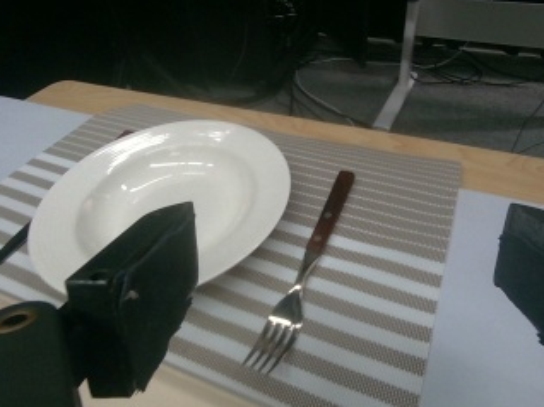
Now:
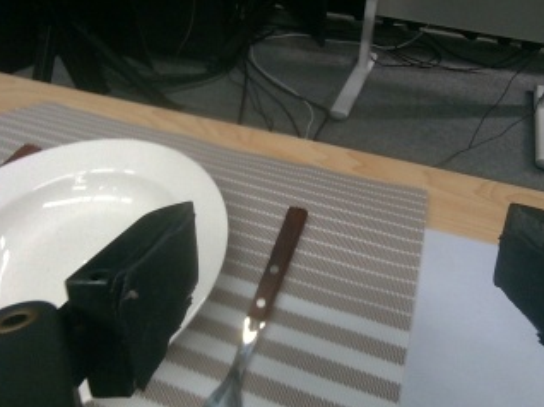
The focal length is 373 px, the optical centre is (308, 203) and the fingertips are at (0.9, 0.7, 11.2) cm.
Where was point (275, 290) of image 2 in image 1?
[328, 232]
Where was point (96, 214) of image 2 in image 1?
[189, 173]
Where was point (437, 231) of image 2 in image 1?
[469, 190]
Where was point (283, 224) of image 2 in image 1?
[334, 185]
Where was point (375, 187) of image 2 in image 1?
[414, 160]
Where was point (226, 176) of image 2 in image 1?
[285, 153]
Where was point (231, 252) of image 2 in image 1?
[291, 205]
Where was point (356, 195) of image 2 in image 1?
[397, 165]
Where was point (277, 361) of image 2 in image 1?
[331, 282]
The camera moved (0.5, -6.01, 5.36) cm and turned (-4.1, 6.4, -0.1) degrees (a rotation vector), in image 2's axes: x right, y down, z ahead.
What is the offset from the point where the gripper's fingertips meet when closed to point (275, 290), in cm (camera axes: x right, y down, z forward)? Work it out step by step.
Same point in image 1: (328, 232)
Lens distortion: small
Corrected for the turn = (328, 232) rotated by (4.1, -6.4, 0.1) degrees = (286, 205)
Shift in y = 205 - 290 = -85 px
Pixels from centre = 205 - 203 = 2 px
Depth = (focal length * move down - pixels from centre * move ahead) / shift = (373 * (-6.01) - 2 * 5.36) / (-85) = (-2241.73 - 10.72) / (-85) = -2252.45 / (-85) = 26.5 cm
Right of the camera = (x - centre x) * depth / focal length = (275 - 308) * 26.5 / 373 = -2.3 cm
Down from the camera = (y - centre y) * depth / focal length = (290 - 203) * 26.5 / 373 = 6.2 cm
Offset = (right, down, depth) - fingertips = (-2.3, 6.2, 26.5) - (0.9, 0.7, 11.2) = (-3.2, 5.5, 15.3) cm
Between the fingers? no
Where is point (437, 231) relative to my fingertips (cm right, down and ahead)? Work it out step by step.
Same point in image 1: (469, 190)
Lens distortion: small
Corrected for the turn = (469, 190) rotated by (4.1, -6.4, 0.1) degrees = (422, 164)
Shift in y = 164 - 231 = -67 px
Pixels from centre = 164 - 203 = -39 px
Depth = (focal length * move down - pixels from centre * move ahead) / shift = (373 * (-6.01) - (-39) * 5.36) / (-67) = (-2241.73 - (-209.04)) / (-67) = -2032.69 / (-67) = 30.3 cm
Right of the camera = (x - centre x) * depth / focal length = (437 - 308) * 30.3 / 373 = 10.5 cm
Down from the camera = (y - centre y) * depth / focal length = (231 - 203) * 30.3 / 373 = 2.3 cm
Offset = (right, down, depth) - fingertips = (10.5, 2.3, 30.3) - (0.9, 0.7, 11.2) = (9.6, 1.6, 19.1) cm
Between the fingers? no
